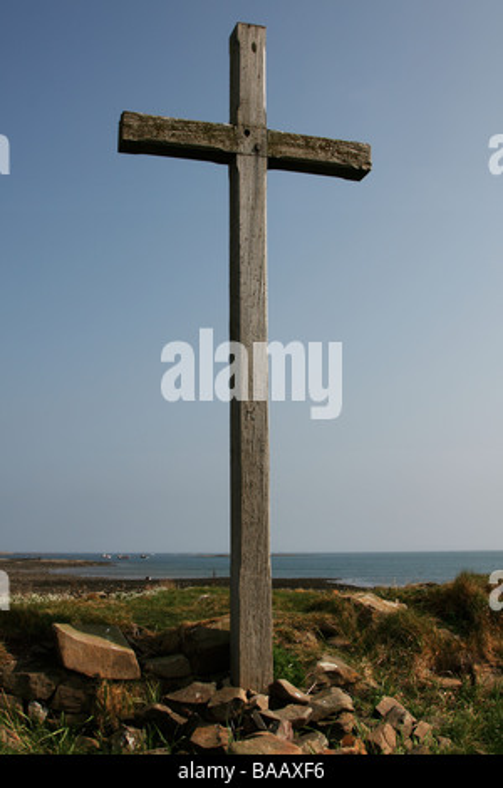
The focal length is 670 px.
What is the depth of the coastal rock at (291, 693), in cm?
568.8
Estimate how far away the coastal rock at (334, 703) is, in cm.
553.1
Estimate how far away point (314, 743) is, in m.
4.936
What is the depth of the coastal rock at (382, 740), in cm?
507.4
